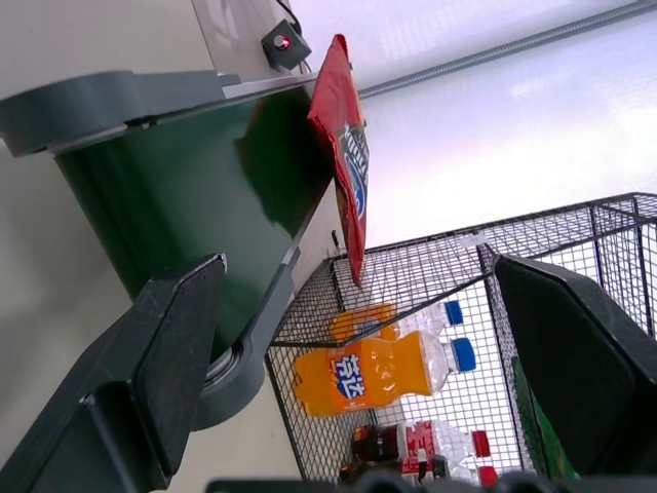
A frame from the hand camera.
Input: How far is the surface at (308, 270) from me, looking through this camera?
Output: 47.9 centimeters
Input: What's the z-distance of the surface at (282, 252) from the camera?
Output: 19.8 centimeters
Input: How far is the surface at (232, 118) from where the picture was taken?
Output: 17.0 centimeters
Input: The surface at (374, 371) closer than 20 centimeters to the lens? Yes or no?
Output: No
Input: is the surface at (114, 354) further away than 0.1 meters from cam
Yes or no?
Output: No
